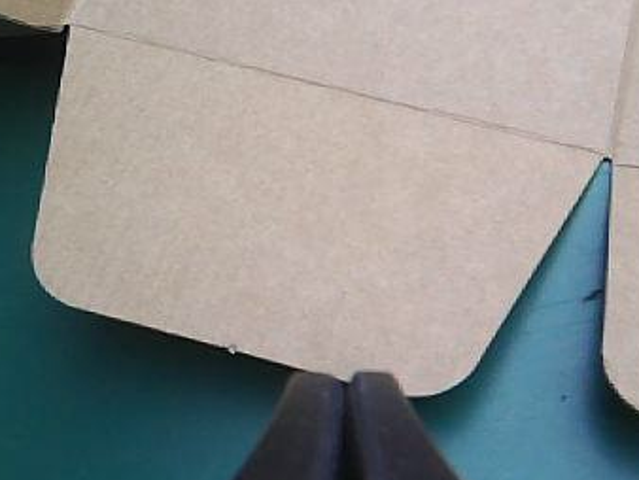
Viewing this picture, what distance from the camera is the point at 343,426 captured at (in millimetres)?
103

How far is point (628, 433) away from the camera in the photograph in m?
0.243

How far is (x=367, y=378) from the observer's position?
0.384 feet

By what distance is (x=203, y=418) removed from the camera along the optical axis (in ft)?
0.881

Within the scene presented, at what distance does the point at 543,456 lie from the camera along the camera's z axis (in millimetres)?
243

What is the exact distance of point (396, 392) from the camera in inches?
4.43
